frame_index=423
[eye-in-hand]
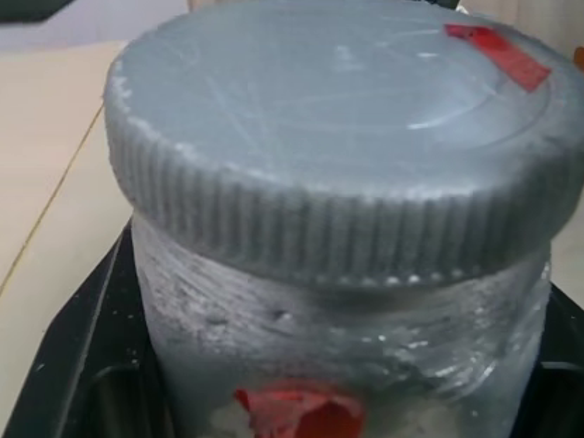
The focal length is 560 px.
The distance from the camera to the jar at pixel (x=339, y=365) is 56mm.
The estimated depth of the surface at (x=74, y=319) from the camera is 65mm.
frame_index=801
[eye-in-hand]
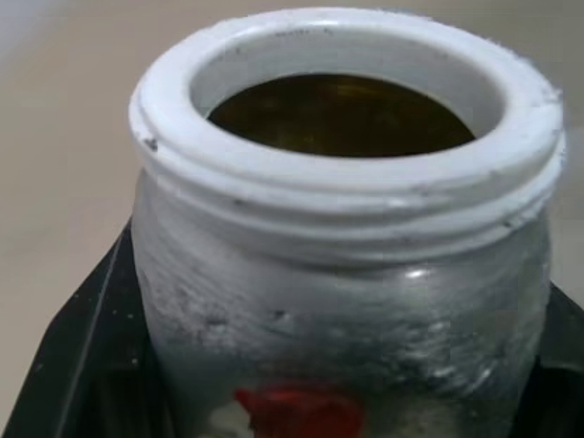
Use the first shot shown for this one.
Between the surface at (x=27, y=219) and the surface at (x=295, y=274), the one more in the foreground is the surface at (x=295, y=274).
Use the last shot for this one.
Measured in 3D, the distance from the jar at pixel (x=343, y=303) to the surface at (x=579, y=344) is 30mm.
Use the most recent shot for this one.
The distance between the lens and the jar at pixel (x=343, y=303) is 53mm.
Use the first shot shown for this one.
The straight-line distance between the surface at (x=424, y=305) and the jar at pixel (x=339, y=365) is 10mm.
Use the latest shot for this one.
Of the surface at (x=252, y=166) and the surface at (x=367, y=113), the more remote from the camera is the surface at (x=367, y=113).
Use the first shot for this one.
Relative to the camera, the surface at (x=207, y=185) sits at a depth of 50mm.
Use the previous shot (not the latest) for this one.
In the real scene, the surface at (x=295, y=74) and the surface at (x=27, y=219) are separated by 344mm, point to point.
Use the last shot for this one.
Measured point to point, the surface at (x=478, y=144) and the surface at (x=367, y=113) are 19mm apart.
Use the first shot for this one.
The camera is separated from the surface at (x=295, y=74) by 57mm.
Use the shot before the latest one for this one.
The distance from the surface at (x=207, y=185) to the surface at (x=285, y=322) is 15mm.
